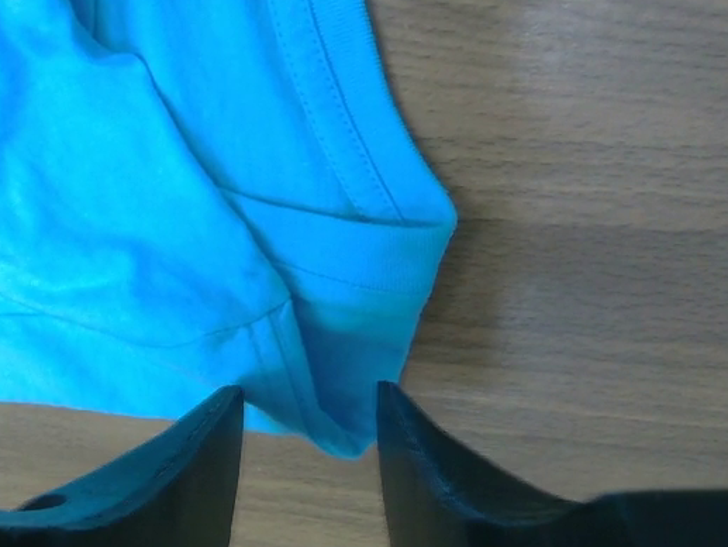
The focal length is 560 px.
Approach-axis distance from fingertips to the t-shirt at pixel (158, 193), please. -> 4.5 centimetres
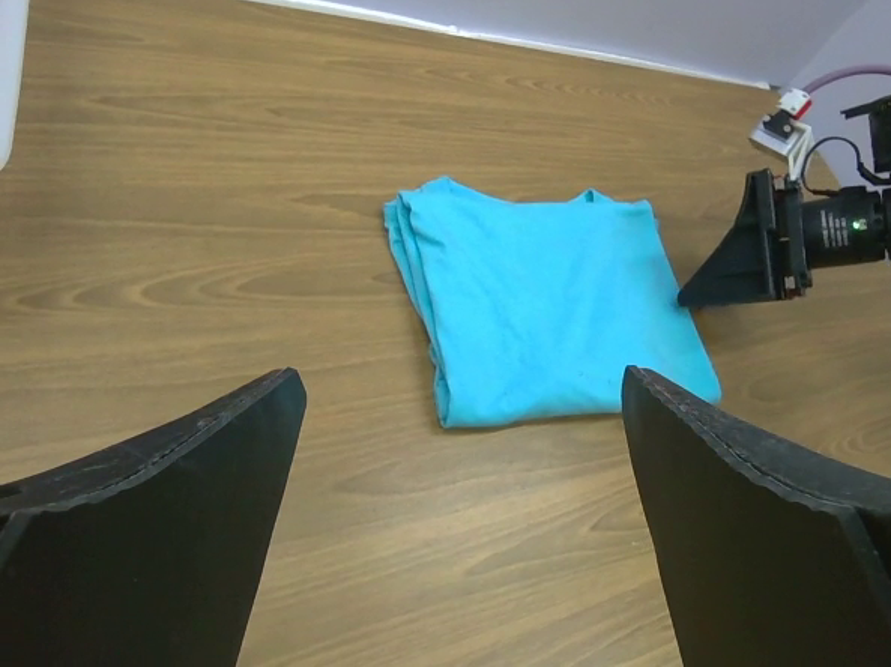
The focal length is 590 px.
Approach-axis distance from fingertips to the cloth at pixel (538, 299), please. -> 22.7 centimetres
